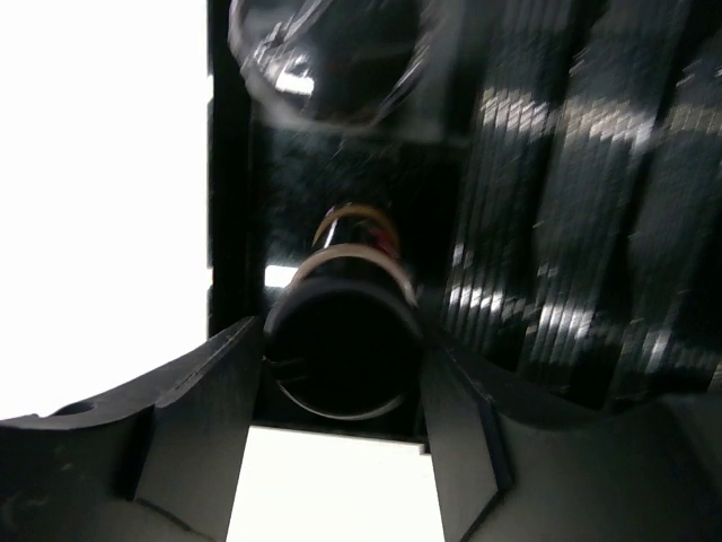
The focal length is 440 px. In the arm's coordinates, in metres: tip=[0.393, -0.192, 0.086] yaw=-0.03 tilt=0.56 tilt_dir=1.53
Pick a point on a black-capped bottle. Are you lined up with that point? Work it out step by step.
Black-capped bottle: at (341, 344)
Going straight down, the gripper lands at: (340, 328)
Error right in the picture ~ 0.001 m
Error up in the picture ~ 0.006 m, ignoring height (the point only appears below the landing spot because of the viewpoint)
Picture right, in the arm's axes = (cos(yaw), sin(yaw)) = (cos(-0.03), sin(-0.03)) = (1.000, -0.030)
Picture up, in the arm's axes = (-sin(yaw), cos(yaw)) = (0.030, 1.000)
Move = error right * picture right + error up * picture up = 0.001 * (1.000, -0.030) + 0.006 * (0.030, 1.000) = (0.001, 0.006) m
Goal = tip + move = (0.393, -0.192) + (0.001, 0.006) = (0.394, -0.186) m
Distance to move = sqrt(0.001**2 + 0.006**2) = 0.006 m
Lined up (within 0.02 m)? 0.006 < 0.02, so yes
